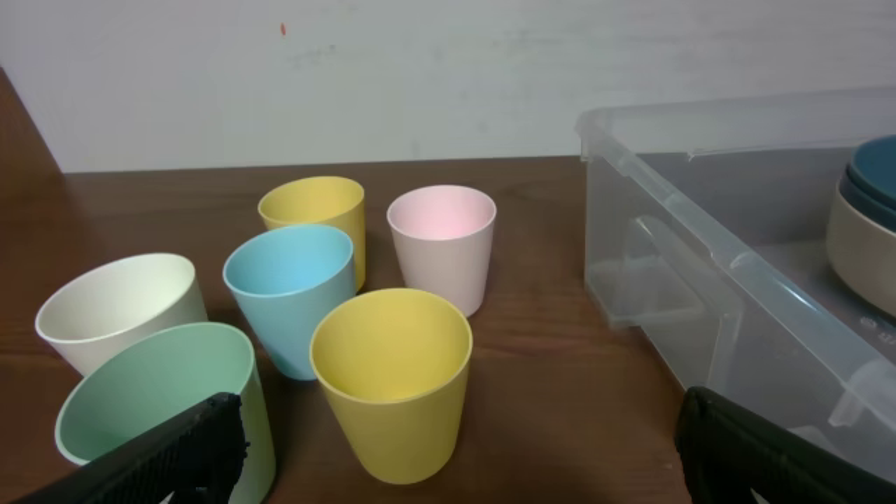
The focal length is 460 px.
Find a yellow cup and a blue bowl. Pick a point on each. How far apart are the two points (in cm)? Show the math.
Yellow cup: pixel (394, 338), depth ≈ 25.3 cm
Blue bowl: pixel (872, 167), depth ≈ 30.4 cm
Gap in the image plane ≈ 33.4 cm
Depth gap = 30.4 − 25.3 = 5.1 cm
Straight-line distance = √(gap in the image plane² + depth gap²) = √(33.4² + 5.1²) = 33.8 cm
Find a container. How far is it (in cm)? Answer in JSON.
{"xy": [760, 175], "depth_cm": 35.6}
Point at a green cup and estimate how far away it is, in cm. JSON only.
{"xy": [191, 363], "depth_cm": 23.3}
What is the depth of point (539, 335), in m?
0.33
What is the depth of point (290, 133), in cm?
57.4
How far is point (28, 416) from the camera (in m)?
0.28
